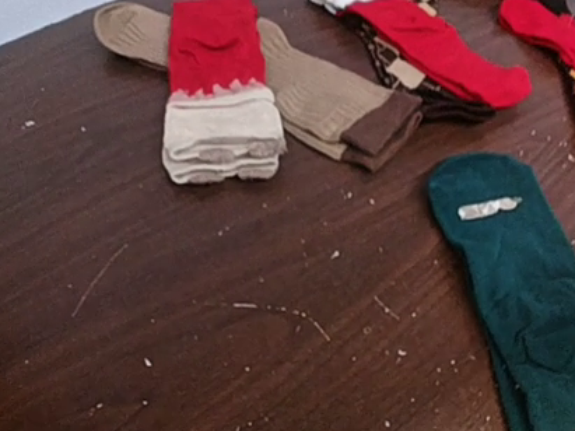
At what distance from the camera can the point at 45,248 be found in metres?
0.27

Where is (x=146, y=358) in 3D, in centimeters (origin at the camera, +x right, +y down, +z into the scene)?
(-7.4, 7.2, 22.8)

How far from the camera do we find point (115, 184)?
0.30 meters

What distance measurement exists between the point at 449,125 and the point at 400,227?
0.12 meters

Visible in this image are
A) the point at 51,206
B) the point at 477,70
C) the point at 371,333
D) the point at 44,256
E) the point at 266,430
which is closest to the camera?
the point at 266,430

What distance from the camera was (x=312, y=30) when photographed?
1.434 feet

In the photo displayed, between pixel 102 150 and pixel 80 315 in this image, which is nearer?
pixel 80 315

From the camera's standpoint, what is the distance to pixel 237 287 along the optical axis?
0.26m

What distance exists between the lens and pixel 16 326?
0.23 meters

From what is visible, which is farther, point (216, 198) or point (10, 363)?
point (216, 198)

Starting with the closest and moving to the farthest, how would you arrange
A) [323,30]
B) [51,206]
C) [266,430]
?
[266,430] → [51,206] → [323,30]

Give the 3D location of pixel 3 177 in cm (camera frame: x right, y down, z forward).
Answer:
(-21.2, -2.9, 30.9)

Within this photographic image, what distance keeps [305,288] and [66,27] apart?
402mm

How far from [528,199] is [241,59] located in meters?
0.24

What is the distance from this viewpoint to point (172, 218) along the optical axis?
0.29 metres

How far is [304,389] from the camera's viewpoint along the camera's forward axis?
219 mm

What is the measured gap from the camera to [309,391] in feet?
0.72

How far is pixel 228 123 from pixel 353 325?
0.524 ft

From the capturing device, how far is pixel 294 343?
235 millimetres

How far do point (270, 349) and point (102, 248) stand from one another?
12.0 cm

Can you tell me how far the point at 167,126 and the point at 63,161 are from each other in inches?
3.26

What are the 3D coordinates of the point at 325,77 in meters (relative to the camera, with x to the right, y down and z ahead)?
(0.029, -0.111, 0.369)

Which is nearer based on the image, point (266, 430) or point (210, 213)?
point (266, 430)
